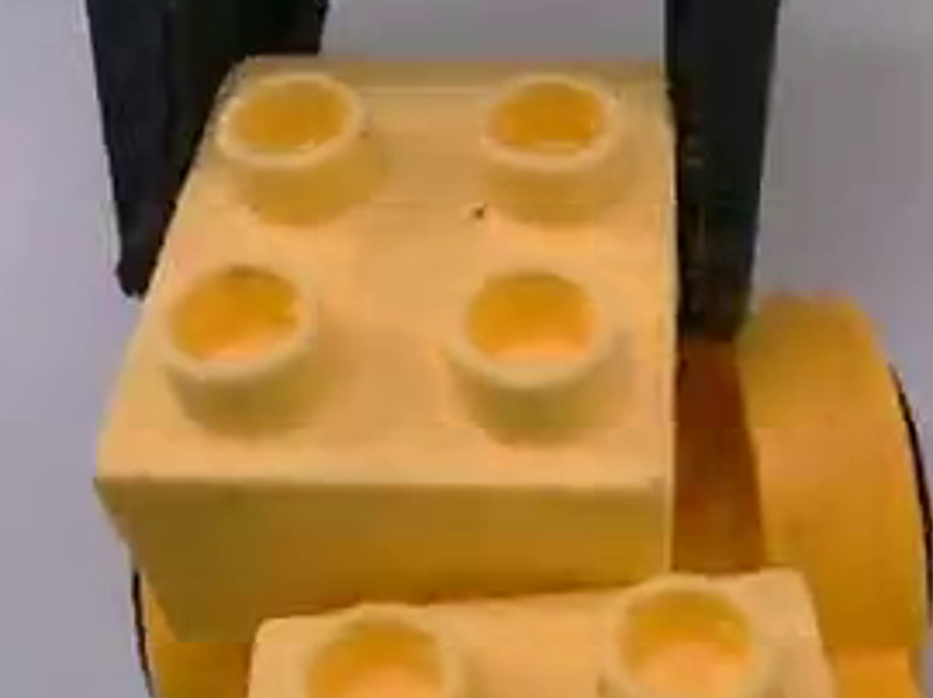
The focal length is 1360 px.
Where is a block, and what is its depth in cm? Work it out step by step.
Location: (399, 371)
Endpoints: (129, 350), (672, 350)
Span in the image = 672 − 129 = 543 px
Physical span ≈ 3.1 cm
Distance from the camera = focal length × physical span ÷ span in the image = 1360 × 3.1 ÷ 543 = 7.8 cm
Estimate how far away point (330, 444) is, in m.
0.073
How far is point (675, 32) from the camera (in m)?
0.089
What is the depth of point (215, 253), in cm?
8.1
